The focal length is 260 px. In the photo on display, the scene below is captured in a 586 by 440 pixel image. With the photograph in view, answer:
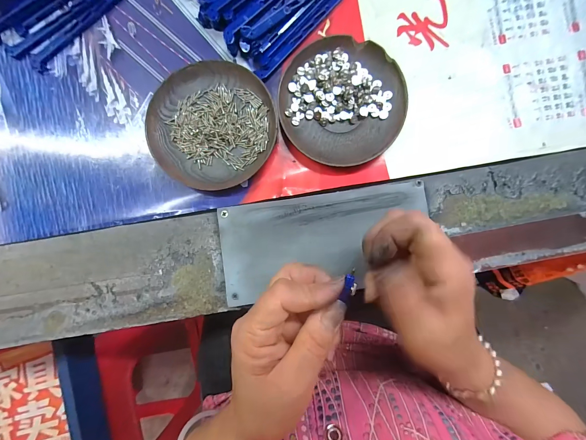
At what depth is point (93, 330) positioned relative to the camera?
0.258m

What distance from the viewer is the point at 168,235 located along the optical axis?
258mm

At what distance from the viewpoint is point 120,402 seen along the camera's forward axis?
1.523 ft

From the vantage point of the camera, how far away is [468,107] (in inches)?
9.96

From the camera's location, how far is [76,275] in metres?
0.259

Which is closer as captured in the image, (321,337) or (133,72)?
(321,337)

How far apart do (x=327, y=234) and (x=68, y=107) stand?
28.2 cm

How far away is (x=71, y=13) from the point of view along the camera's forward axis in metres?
0.257

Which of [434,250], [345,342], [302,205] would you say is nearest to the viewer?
[434,250]

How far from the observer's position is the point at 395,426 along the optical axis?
21.0 cm

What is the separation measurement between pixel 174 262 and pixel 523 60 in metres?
0.388

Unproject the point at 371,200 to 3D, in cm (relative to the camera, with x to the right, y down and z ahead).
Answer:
(7.3, -1.8, 24.6)

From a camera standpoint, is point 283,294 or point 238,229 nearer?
point 283,294

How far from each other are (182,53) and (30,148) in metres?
0.174

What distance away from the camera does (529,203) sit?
25.4 centimetres

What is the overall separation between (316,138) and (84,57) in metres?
0.242

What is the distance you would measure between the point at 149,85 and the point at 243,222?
0.162m

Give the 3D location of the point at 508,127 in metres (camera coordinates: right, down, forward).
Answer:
(0.206, -0.088, 0.251)

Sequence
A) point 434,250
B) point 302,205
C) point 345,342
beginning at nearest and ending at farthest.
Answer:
point 434,250
point 302,205
point 345,342

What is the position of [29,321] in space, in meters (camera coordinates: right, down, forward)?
(-0.259, 0.099, 0.258)

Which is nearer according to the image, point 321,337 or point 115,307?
point 321,337

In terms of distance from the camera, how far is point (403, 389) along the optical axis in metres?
0.238

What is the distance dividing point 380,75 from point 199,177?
19.3 cm
